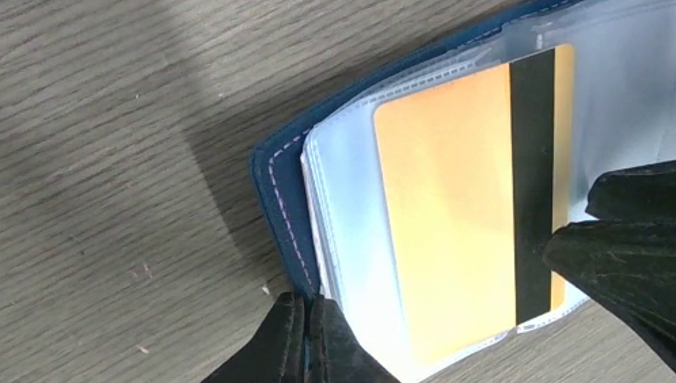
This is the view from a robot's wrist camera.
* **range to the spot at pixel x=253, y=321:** 0.157 meters.
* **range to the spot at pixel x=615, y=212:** 0.170 meters.
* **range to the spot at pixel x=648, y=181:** 0.159 meters.
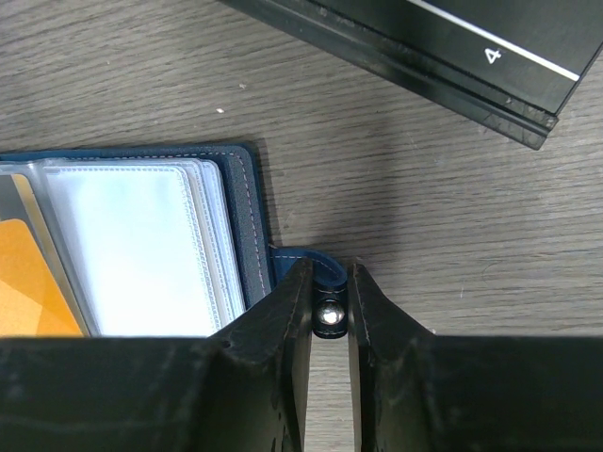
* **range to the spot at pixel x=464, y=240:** 0.134 meters.
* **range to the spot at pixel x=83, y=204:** 0.158 meters.
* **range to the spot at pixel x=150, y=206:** 0.150 meters.
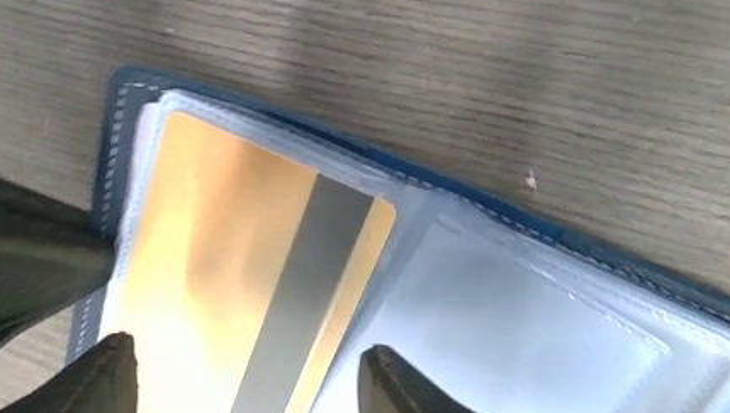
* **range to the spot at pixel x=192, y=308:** 0.175 meters.
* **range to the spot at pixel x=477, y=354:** 0.161 meters.
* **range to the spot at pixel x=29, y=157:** 0.190 meters.
